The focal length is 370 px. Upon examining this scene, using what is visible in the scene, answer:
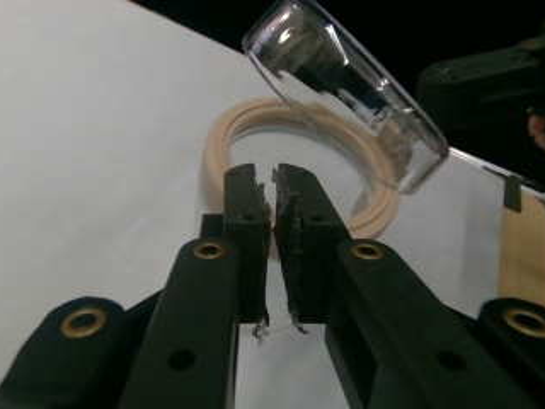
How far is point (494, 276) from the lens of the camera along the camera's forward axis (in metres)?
0.27

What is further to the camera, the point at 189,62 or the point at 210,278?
the point at 189,62

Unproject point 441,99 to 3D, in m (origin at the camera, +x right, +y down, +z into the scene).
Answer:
(0.065, -0.040, 0.148)

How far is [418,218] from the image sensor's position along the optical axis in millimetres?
282

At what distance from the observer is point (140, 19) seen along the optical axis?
0.37 meters

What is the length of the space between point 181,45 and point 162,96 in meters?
0.09

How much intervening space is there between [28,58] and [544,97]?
34.4 centimetres

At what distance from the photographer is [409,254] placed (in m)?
0.26

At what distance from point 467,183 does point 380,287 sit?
11.60 inches

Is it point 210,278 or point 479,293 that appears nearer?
point 210,278

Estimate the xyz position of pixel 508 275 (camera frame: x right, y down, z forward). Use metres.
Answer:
(0.167, 0.050, 0.277)

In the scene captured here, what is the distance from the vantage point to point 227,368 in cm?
4.9

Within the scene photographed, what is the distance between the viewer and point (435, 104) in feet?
0.49

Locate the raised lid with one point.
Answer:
(344,91)

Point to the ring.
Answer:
(222, 142)

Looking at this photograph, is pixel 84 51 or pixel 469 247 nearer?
pixel 469 247

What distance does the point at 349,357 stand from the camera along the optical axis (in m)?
0.08

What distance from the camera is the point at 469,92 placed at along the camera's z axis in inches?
5.75

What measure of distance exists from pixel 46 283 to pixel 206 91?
0.20 metres
